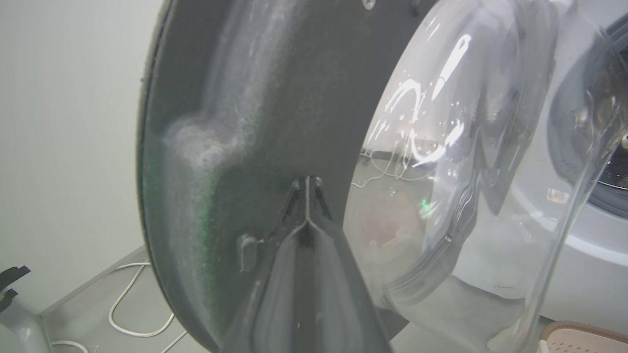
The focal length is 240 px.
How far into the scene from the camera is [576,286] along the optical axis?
0.430 m

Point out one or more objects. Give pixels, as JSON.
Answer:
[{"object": "glass bowl", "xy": [442, 147]}]

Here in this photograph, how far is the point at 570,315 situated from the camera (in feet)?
1.514

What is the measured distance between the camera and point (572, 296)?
0.443 m

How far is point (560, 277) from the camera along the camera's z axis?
1.448ft
